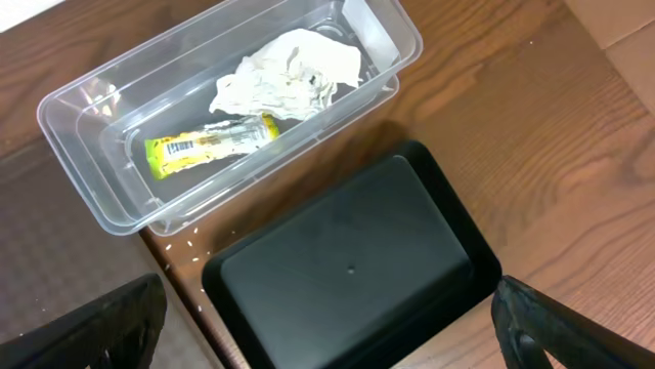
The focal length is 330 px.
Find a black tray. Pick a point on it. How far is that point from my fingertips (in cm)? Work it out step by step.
Where the fingertips would meet: at (323, 305), depth: about 9.5 cm
Black tray: at (348, 257), depth: about 37.4 cm
Forward = object depth - fingertip depth = 37.4 - 9.5 = 27.9 cm
Right of the fingertips: about 2.7 cm
Down from the fingertips: about 4.9 cm
Total distance = sqrt(forward^2 + right^2 + down^2) = sqrt(27.9^2 + 2.7^2 + 4.9^2) = 28.5 cm
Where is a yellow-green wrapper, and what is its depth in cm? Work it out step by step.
Position in the image: (210, 145)
Edge pixels: (148, 161), (278, 133)
Size in pixels = sqrt((278 - 148)^2 + (161 - 133)^2) = 133 px
True size: about 13.5 cm
Distance = focal length * true size / size in pixels = 330 * 13.5 / 133 = 33.5 cm
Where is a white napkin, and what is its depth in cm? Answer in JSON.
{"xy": [292, 72], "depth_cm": 37.1}
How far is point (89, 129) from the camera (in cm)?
31.1
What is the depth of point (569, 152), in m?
0.419
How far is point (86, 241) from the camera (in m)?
0.350
